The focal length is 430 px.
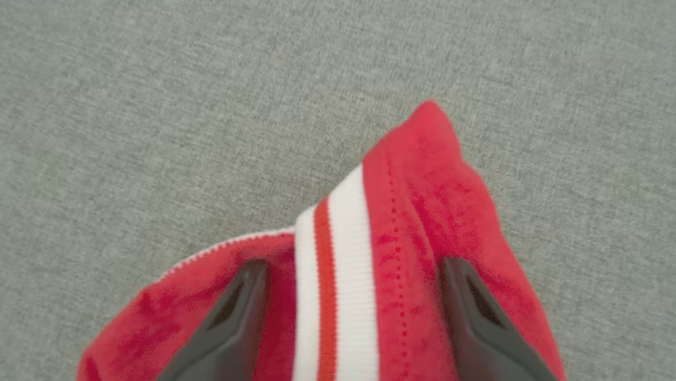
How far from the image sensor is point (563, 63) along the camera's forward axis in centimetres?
15.7

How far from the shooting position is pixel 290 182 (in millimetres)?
140

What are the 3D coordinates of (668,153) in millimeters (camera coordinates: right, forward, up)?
(112, 145, 13)

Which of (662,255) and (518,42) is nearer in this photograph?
(662,255)

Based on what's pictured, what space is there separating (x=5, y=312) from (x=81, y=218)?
0.038m

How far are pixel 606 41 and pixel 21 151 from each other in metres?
0.212

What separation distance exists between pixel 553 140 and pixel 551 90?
0.064 feet

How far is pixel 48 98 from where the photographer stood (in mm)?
152

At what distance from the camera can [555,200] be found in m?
0.139

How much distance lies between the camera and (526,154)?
14.4cm

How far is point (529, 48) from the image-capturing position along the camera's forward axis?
15.9cm

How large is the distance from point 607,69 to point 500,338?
126 millimetres

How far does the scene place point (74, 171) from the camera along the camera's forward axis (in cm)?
14.3

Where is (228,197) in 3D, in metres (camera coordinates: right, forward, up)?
(-0.036, 0.139, -0.003)

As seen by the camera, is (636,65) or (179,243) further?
(636,65)

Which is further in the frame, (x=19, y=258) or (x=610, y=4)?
(x=610, y=4)

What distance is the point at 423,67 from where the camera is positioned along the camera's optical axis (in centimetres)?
15.5

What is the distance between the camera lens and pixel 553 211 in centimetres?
13.7

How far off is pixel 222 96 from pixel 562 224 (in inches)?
4.74

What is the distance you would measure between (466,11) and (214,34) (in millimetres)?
92

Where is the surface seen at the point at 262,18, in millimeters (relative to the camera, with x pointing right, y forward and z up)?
(-27, 161, 61)
